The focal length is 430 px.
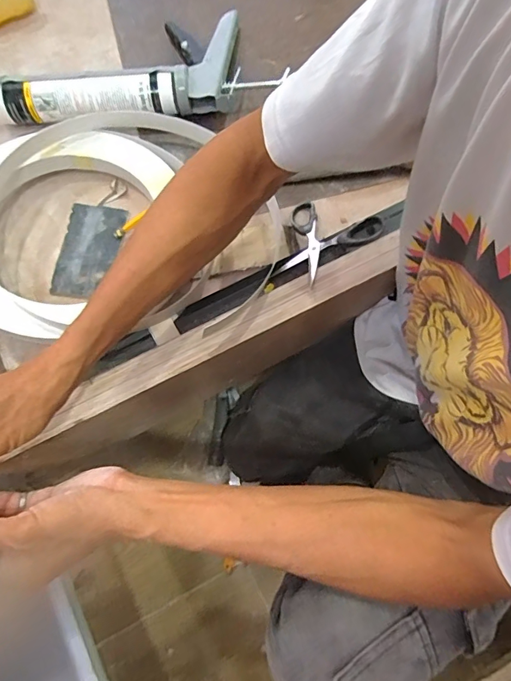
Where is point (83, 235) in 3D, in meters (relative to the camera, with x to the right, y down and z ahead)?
(-0.200, -0.122, 0.498)

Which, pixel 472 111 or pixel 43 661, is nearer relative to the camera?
pixel 472 111

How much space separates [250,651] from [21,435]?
0.613 m

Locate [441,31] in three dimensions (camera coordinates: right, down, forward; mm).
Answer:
(97, -161, 222)

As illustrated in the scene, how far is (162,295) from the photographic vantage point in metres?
0.372

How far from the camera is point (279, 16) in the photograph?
57.6 centimetres

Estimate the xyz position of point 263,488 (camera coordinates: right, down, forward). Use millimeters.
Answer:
(6, 118, 338)

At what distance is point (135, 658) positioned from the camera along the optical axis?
0.707 m

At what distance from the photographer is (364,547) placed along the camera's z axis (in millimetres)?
300

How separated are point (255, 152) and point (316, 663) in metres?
0.383

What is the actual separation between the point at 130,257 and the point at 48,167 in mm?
254

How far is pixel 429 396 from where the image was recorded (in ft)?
1.354

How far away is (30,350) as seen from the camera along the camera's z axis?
461 mm

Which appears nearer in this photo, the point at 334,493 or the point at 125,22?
the point at 334,493

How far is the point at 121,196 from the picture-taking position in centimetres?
51.3

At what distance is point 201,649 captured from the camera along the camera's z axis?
2.325 feet

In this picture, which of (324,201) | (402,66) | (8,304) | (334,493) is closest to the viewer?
(402,66)

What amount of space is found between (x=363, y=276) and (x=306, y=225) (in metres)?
0.090

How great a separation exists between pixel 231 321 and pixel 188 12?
457mm

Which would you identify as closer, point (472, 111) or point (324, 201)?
point (472, 111)

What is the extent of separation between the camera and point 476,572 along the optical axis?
0.280 m

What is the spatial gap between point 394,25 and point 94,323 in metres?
0.281

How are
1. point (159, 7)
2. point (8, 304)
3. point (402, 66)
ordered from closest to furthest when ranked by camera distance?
point (402, 66)
point (8, 304)
point (159, 7)
